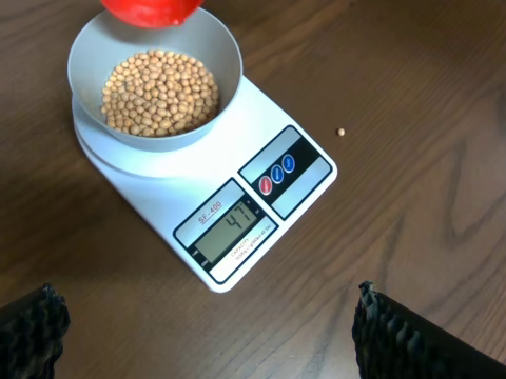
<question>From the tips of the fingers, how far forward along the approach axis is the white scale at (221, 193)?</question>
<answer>The white scale at (221, 193) is 17.6 cm ahead.</answer>
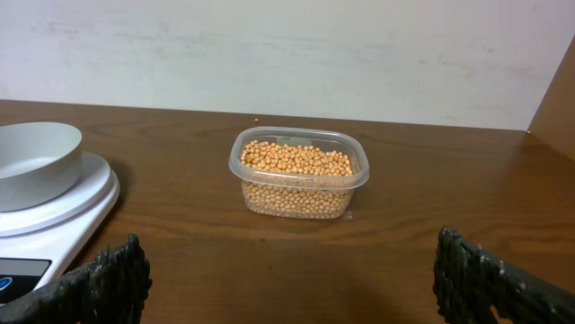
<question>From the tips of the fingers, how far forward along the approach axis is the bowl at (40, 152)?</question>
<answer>The bowl at (40, 152) is 23.8 cm ahead.</answer>
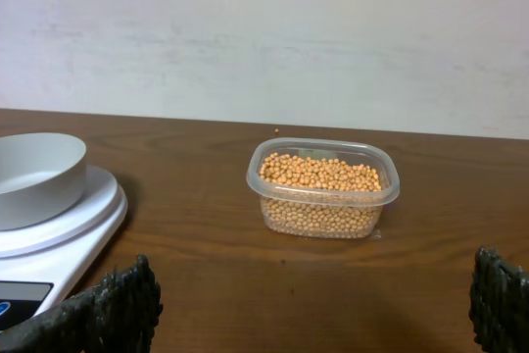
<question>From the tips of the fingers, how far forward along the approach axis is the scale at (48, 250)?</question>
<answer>The scale at (48, 250) is 15.5 cm ahead.</answer>
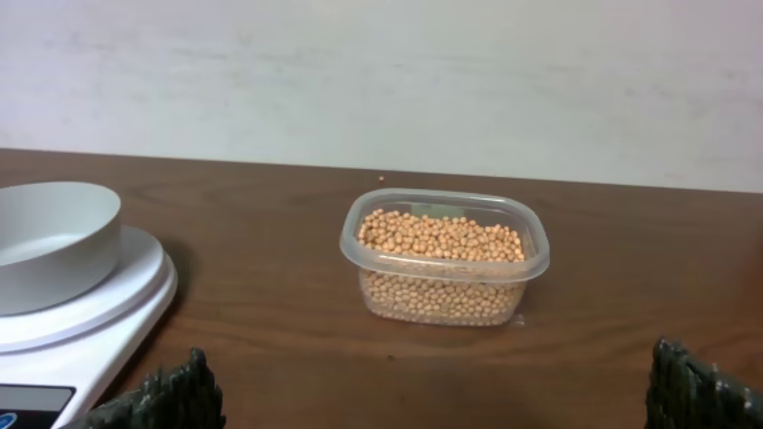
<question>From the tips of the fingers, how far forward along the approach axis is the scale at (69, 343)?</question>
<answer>The scale at (69, 343) is 15.4 cm ahead.</answer>
